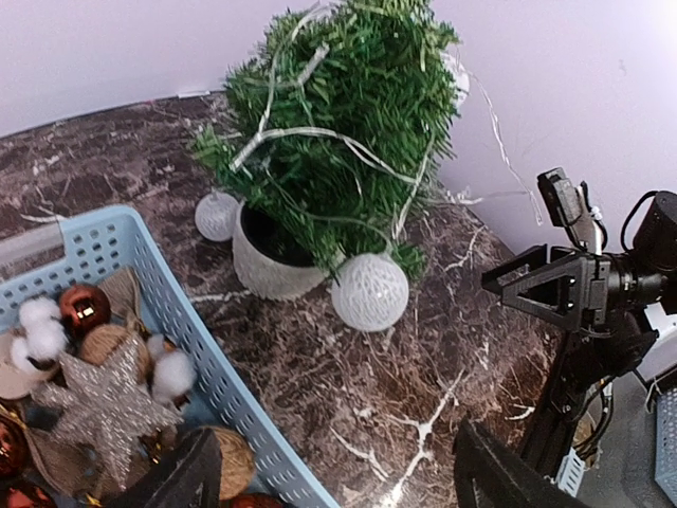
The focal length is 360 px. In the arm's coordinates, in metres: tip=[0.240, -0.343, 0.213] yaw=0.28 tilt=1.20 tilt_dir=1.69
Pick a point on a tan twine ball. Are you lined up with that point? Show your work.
Tan twine ball: pixel (238, 468)
Going straight down, the gripper lands at: (242, 490)
Gap right in the image ≈ -0.005 m
Gap up in the image ≈ 0.014 m
Image right, in the arm's axes = (cos(yaw), sin(yaw)) = (cos(0.28), sin(0.28)) = (0.961, 0.276)
Image up, in the arm's axes = (-sin(yaw), cos(yaw)) = (-0.276, 0.961)
Move = gap right × image right + gap up × image up = -0.005 × (0.961, 0.276) + 0.014 × (-0.276, 0.961) = (-0.009, 0.012) m
New position = tip + move = (0.240, -0.343) + (-0.009, 0.012) = (0.231, -0.331) m
Length of the move = √((-0.009)² + 0.012²) = 0.015 m
Lined up (within 0.02 m)? 0.015 < 0.02, so yes
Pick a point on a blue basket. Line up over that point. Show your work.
Blue basket: pixel (102, 240)
Going straight down, the gripper lands at: (242, 490)
Gap right in the image ≈ -0.145 m
Gap up in the image ≈ 0.160 m
Image right, in the arm's axes = (cos(yaw), sin(yaw)) = (cos(0.28), sin(0.28)) = (0.961, 0.276)
Image up, in the arm's axes = (-sin(yaw), cos(yaw)) = (-0.276, 0.961)
Move = gap right × image right + gap up × image up = -0.145 × (0.961, 0.276) + 0.160 × (-0.276, 0.961) = (-0.184, 0.114) m
New position = tip + move = (0.240, -0.343) + (-0.184, 0.114) = (0.056, -0.229) m
Length of the move = √((-0.184)² + 0.114²) = 0.216 m
Lined up already (within 0.02 m)? 0.216 ≥ 0.02, so no
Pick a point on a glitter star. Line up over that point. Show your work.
Glitter star: pixel (109, 410)
Going straight down, the gripper lands at: (242, 490)
Gap right in the image ≈ -0.093 m
Gap up in the image ≈ 0.032 m
Image right, in the arm's axes = (cos(yaw), sin(yaw)) = (cos(0.28), sin(0.28)) = (0.961, 0.276)
Image up, in the arm's axes = (-sin(yaw), cos(yaw)) = (-0.276, 0.961)
Move = gap right × image right + gap up × image up = -0.093 × (0.961, 0.276) + 0.032 × (-0.276, 0.961) = (-0.098, 0.005) m
New position = tip + move = (0.240, -0.343) + (-0.098, 0.005) = (0.142, -0.338) m
Length of the move = √((-0.098)² + 0.005²) = 0.098 m
Lined up already (within 0.02 m)? 0.098 ≥ 0.02, so no
